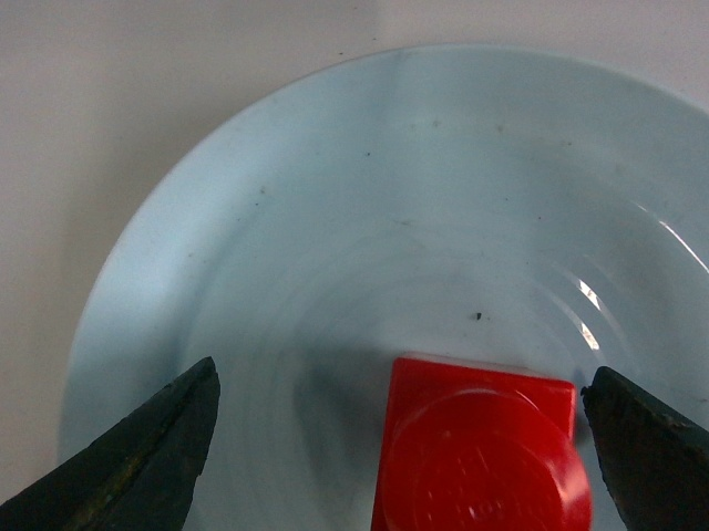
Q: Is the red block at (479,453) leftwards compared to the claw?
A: no
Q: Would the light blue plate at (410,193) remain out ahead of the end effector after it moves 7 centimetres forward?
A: no
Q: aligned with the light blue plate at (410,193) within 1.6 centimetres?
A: no
